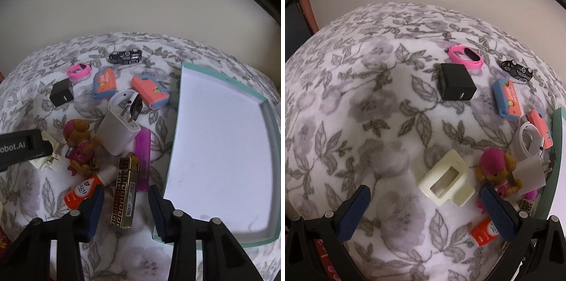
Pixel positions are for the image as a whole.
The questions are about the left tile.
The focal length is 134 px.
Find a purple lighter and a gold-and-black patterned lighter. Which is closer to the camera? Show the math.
Purple lighter: at (143, 160), depth ≈ 16.1 cm
Gold-and-black patterned lighter: at (126, 193), depth ≈ 13.6 cm
Depths: 13.6 < 16.1
Closer to the camera: gold-and-black patterned lighter
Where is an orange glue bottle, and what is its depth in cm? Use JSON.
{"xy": [88, 188], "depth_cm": 14.4}
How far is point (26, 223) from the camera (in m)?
0.149
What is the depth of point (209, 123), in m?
0.175
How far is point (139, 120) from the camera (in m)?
0.194
